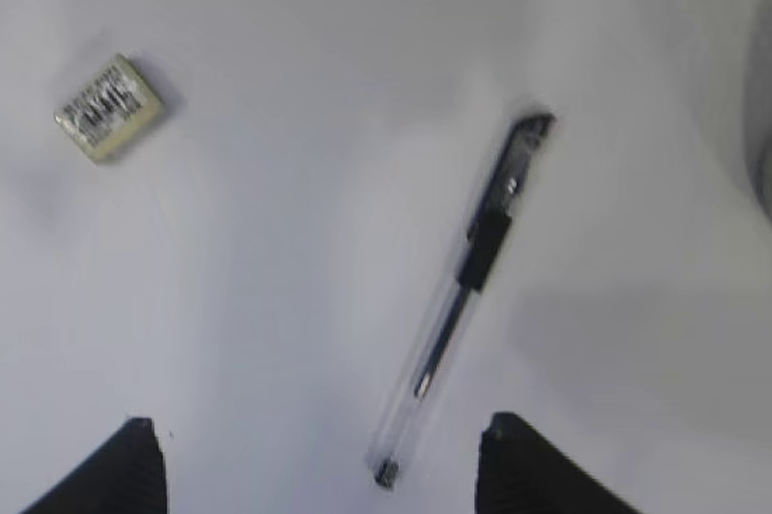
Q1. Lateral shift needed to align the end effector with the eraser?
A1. Left by 6.9 cm

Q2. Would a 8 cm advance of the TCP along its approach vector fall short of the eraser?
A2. Yes

